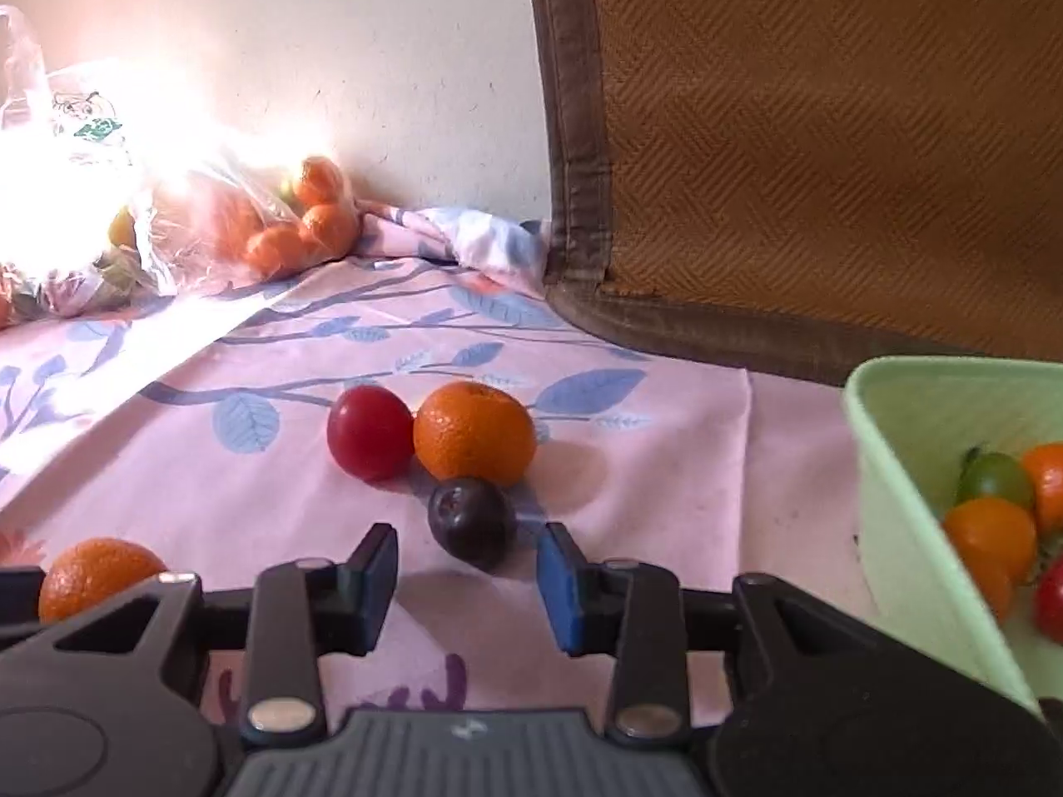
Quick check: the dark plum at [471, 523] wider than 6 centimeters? no
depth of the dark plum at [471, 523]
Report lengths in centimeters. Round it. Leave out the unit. 16
